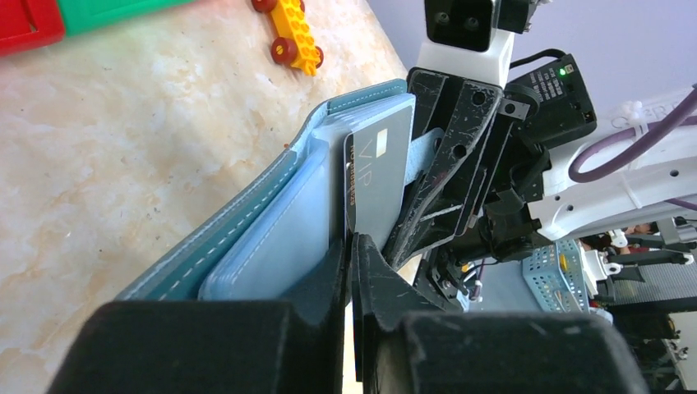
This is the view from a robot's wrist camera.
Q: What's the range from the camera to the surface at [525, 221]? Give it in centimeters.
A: 46.2cm.
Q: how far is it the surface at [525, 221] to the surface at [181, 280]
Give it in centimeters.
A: 47.0cm.
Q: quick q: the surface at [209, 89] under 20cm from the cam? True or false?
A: False.
